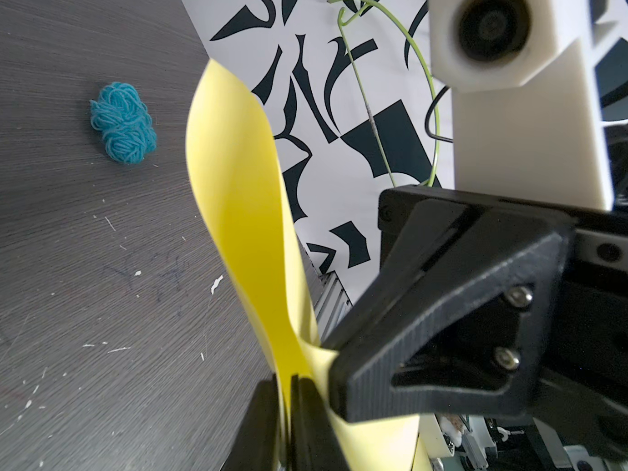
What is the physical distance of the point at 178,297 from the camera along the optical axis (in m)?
0.347

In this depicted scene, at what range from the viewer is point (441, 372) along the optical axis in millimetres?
106

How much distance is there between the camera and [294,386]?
0.084m

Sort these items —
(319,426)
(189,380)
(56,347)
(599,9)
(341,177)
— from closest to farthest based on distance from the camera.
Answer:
1. (319,426)
2. (599,9)
3. (56,347)
4. (189,380)
5. (341,177)

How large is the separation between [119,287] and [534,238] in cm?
32.7

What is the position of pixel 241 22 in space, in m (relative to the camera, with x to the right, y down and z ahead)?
(-0.161, -0.441, 0.646)

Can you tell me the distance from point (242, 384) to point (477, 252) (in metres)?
0.368

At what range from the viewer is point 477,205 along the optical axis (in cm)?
11.5

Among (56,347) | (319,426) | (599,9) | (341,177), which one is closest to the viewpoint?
(319,426)

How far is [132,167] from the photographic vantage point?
1.155 ft

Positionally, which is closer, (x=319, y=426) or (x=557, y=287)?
(x=319, y=426)

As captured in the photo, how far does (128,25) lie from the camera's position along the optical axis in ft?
1.435

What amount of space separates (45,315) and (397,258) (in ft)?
0.917

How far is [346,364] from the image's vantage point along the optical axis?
0.267 feet

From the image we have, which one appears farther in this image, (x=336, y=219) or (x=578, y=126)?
(x=336, y=219)

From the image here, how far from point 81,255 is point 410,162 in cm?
58.1

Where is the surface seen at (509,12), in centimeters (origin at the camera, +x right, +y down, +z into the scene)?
(5.5, -5.9, 9.1)

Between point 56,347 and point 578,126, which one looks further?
point 56,347

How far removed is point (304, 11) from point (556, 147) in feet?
2.141

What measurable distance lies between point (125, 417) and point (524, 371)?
0.297m

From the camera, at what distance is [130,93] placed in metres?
0.341

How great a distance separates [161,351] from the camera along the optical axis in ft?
1.003

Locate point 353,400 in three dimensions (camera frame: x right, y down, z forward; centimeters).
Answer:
(1.0, 3.9, 8.0)
